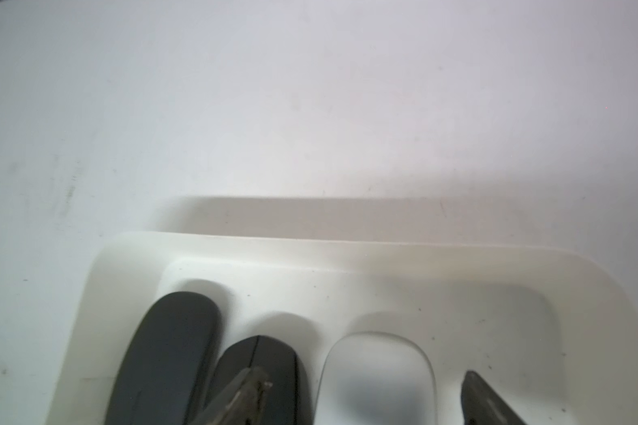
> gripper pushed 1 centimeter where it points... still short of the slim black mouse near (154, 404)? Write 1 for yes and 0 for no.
1
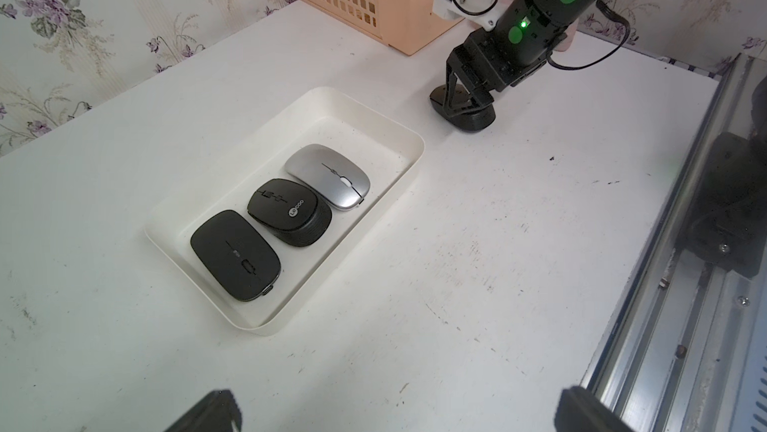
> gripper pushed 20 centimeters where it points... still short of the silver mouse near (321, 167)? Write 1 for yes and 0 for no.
1
